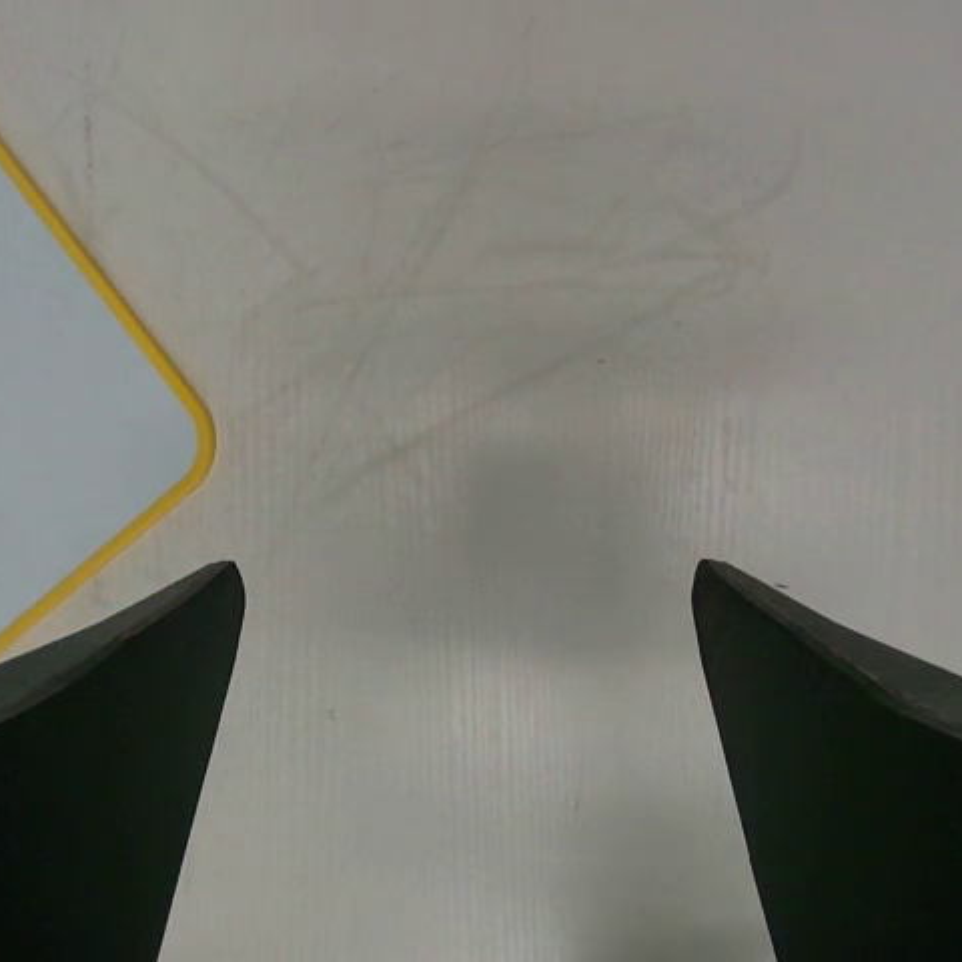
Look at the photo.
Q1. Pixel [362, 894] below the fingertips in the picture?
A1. yes

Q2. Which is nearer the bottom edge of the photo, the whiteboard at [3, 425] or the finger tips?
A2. the finger tips

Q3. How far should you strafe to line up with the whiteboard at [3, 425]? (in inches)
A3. left: 7.8 in

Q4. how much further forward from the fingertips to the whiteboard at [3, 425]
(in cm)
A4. around 14.9 cm

